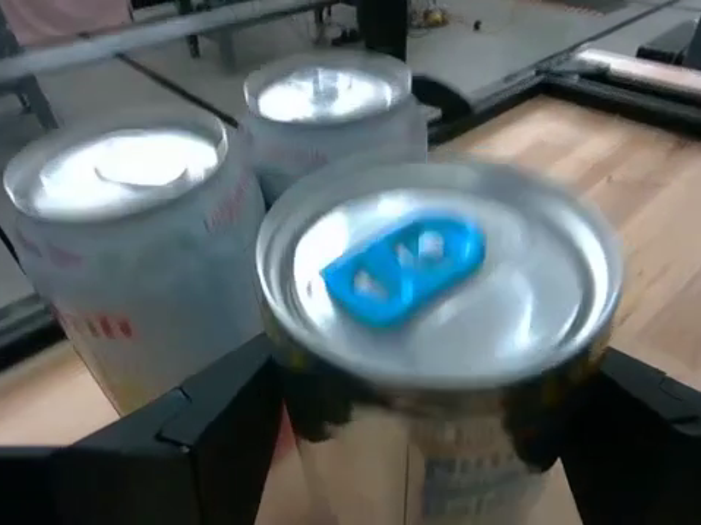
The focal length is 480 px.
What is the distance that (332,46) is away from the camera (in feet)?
11.576

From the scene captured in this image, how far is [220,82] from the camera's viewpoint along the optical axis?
10.067 feet

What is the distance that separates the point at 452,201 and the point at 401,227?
0.042ft

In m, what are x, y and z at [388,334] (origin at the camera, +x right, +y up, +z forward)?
(0.006, -0.011, 0.071)

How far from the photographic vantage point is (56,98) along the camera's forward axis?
9.769ft

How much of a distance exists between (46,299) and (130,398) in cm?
3.8

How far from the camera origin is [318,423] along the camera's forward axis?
0.079m

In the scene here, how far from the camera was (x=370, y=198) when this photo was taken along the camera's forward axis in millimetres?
94

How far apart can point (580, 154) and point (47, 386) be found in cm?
46.5

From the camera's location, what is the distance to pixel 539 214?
0.084m

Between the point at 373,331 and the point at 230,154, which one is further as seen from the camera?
the point at 230,154

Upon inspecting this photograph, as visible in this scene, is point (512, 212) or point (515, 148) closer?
point (512, 212)

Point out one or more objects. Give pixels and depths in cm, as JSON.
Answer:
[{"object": "blue-tabbed can", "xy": [435, 313], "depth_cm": 7.3}]

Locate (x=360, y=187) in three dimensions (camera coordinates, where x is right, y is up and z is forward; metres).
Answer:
(0.002, 0.015, 0.095)

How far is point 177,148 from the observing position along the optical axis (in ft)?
0.419

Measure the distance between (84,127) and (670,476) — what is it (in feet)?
0.521

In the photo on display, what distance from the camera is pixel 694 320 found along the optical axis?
0.285m

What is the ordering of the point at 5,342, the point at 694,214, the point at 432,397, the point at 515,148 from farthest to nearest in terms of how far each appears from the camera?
the point at 515,148 > the point at 694,214 > the point at 5,342 > the point at 432,397
